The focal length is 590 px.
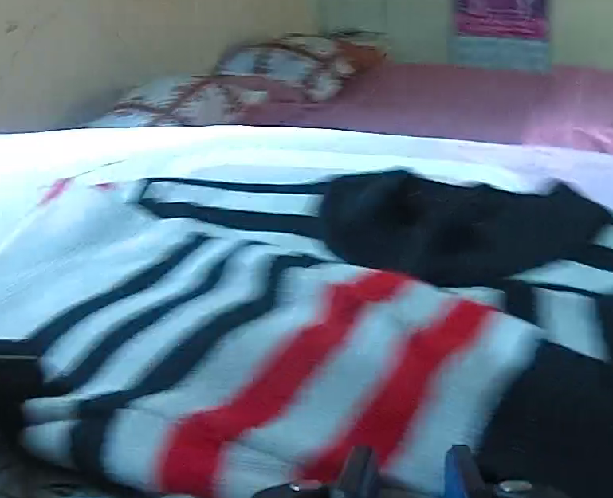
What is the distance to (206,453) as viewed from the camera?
6.42 inches

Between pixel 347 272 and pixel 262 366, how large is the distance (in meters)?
0.06

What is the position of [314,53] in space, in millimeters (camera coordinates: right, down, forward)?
(7, -579, 1714)

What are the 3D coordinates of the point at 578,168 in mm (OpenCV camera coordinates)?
(170, -55, 351)

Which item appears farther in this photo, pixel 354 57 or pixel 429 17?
pixel 429 17

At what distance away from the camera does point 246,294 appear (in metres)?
0.24

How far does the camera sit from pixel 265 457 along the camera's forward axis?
0.530 ft

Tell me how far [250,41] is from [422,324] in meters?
1.98

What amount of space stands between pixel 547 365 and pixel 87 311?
191 mm

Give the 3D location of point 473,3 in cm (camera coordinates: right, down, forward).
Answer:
(64.5, -103.7, 227.1)

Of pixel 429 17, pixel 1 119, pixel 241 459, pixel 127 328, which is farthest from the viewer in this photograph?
pixel 429 17

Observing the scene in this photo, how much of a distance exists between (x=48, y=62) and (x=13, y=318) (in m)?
1.20

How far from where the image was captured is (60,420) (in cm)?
18.6

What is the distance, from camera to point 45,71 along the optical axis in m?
1.26

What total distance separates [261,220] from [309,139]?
14.3cm

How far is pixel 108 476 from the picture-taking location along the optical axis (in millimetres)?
172

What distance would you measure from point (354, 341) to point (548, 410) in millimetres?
70

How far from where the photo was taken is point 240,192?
1.172 ft

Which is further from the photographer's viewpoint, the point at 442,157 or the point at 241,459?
the point at 442,157

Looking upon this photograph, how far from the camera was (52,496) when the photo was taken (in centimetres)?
17.8

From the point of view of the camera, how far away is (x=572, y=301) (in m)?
0.22

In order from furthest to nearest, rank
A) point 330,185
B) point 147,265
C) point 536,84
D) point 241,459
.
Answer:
point 536,84 → point 330,185 → point 147,265 → point 241,459

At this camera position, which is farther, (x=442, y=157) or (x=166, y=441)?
(x=442, y=157)
